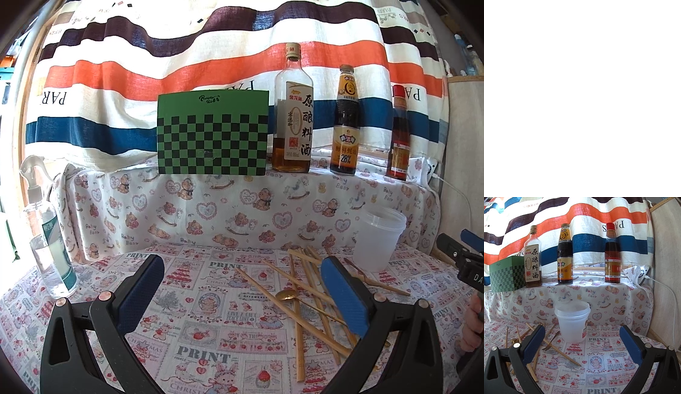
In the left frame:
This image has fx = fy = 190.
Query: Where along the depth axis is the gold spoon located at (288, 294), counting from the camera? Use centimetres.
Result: 22.1 cm
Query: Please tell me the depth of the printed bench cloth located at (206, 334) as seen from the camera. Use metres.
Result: 0.165 m
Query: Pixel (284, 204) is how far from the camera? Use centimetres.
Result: 31.7 cm
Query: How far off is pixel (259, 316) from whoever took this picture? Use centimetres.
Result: 19.3 cm
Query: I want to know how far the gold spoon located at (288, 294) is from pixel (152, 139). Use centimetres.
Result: 36.3 cm
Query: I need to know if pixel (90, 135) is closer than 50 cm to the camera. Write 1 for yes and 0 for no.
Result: 1
